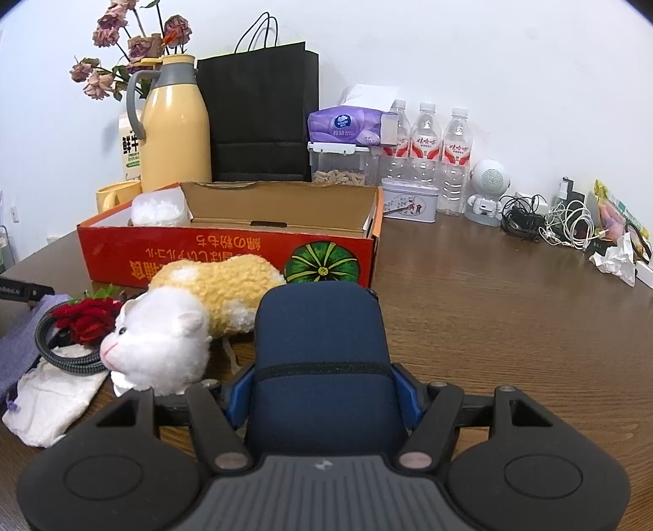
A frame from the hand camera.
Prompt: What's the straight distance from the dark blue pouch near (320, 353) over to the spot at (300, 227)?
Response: 36.8 cm

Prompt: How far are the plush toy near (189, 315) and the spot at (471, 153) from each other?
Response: 63.3 cm

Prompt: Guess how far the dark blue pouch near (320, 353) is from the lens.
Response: 11.0 cm

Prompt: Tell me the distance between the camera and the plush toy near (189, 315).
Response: 14.7 cm

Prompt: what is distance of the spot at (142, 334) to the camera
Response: 13.3 cm

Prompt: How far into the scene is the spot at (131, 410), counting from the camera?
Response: 7.1 cm

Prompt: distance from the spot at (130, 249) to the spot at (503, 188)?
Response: 62.4 cm

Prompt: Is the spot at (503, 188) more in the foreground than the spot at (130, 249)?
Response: no

